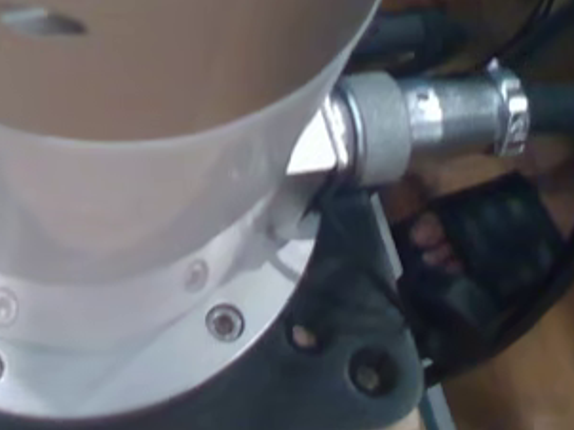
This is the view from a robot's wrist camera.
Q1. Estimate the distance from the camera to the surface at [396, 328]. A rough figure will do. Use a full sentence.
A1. The estimated depth of the surface at [396, 328] from the camera is 28 centimetres.

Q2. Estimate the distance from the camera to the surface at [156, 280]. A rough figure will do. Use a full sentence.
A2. The estimated depth of the surface at [156, 280] from the camera is 24 centimetres.

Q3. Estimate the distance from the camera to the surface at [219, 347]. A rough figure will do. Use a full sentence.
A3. The estimated depth of the surface at [219, 347] from the camera is 25 centimetres.

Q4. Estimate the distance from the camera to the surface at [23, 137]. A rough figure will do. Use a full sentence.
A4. The estimated depth of the surface at [23, 137] from the camera is 16 centimetres.

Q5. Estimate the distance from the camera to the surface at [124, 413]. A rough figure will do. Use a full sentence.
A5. The estimated depth of the surface at [124, 413] from the camera is 24 centimetres.

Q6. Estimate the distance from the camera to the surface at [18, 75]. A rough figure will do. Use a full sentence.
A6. The estimated depth of the surface at [18, 75] from the camera is 14 centimetres.

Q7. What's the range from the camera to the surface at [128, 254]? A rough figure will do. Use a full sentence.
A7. The distance between the lens and the surface at [128, 254] is 21 centimetres.

